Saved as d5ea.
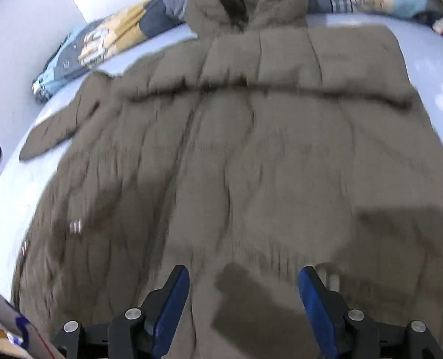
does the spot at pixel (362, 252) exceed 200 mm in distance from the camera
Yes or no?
No.
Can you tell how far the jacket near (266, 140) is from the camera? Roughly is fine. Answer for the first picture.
Approx. 194 mm.
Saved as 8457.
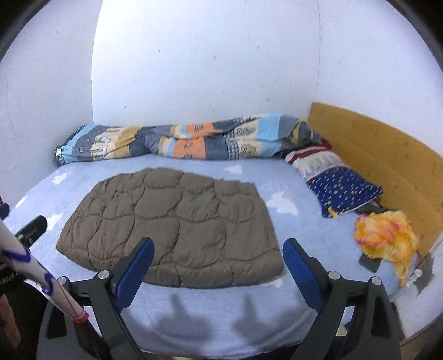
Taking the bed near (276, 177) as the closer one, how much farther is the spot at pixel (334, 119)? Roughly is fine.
Approx. 142 mm.
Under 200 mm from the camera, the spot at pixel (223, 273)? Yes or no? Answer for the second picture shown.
No.
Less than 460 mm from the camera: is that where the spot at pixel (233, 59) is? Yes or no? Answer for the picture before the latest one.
Yes.
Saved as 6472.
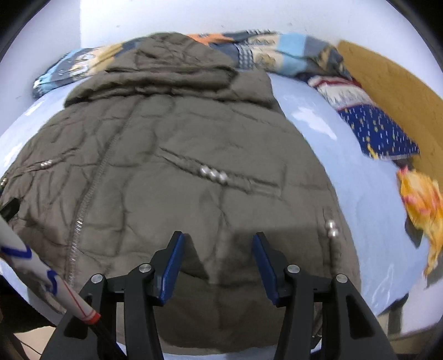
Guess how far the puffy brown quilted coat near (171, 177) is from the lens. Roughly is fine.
Approx. 173 mm.
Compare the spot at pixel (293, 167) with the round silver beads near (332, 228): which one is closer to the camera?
The round silver beads near (332, 228).
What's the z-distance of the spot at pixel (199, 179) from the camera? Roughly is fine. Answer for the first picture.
Approx. 194 mm.
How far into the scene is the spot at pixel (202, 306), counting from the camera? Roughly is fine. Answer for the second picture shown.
Approx. 275 mm.
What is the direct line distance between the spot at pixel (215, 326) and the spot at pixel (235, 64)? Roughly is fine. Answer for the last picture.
Approx. 760 mm.
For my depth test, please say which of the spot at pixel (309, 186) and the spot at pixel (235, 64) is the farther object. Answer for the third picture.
The spot at pixel (235, 64).
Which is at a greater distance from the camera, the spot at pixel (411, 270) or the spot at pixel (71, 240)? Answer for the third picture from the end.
The spot at pixel (71, 240).
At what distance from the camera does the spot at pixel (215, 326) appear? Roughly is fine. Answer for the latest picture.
Approx. 99 mm.
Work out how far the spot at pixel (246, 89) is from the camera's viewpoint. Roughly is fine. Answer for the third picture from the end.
Approx. 244 mm.
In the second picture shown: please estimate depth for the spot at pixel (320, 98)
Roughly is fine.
Approx. 1082 mm.
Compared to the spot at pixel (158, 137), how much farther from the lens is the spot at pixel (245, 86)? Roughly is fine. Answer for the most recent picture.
Approx. 75 mm.
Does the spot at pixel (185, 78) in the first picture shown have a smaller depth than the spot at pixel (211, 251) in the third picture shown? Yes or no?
No.
